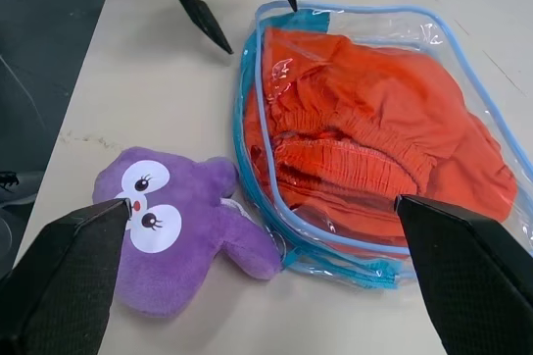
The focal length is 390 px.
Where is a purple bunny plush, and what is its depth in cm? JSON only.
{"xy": [181, 225], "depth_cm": 19.2}
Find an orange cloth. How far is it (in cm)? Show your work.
Location: (370, 125)
Edge pixels: (268, 129), (500, 154)
Size in the image = sqrt((500 - 268)^2 + (154 - 129)^2) = 233 px
True size: about 14.4 cm
Distance from the camera = focal length * true size / size in the image = 390 * 14.4 / 233 = 24.1 cm
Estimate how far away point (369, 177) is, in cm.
21.3
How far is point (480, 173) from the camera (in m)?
0.231
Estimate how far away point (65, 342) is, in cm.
6.5
